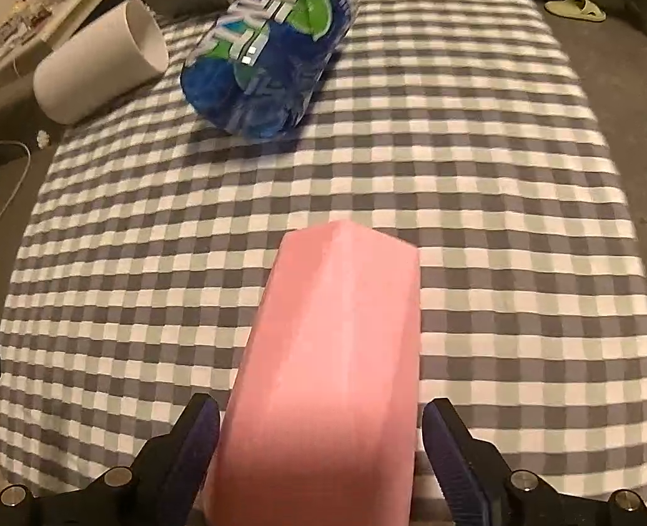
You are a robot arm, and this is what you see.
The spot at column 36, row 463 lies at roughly 158 mm from the camera.
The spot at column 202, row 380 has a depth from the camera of 159 mm.
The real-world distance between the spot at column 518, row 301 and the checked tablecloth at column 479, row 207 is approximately 46 mm.
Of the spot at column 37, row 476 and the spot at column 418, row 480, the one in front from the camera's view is the spot at column 418, row 480.
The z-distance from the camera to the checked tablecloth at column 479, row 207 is 163 mm.
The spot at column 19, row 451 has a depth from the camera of 163 mm.
